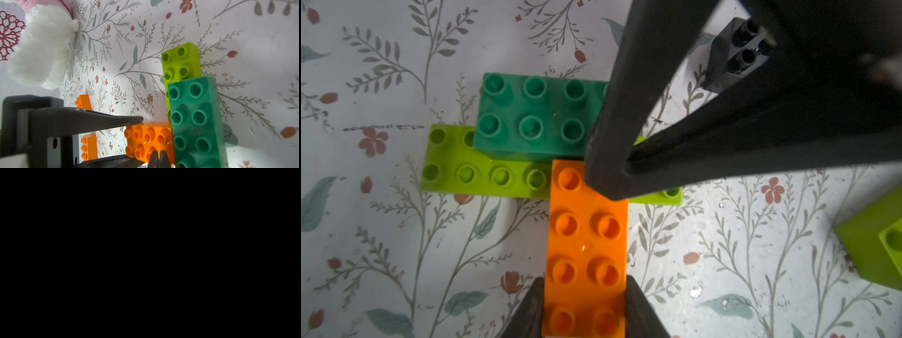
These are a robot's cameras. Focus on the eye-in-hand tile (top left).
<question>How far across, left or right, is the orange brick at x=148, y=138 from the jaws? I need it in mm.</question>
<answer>10 to the left</answer>
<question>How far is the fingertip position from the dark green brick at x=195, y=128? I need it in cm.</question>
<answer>4</answer>
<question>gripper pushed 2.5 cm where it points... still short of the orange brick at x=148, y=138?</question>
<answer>Nope.</answer>
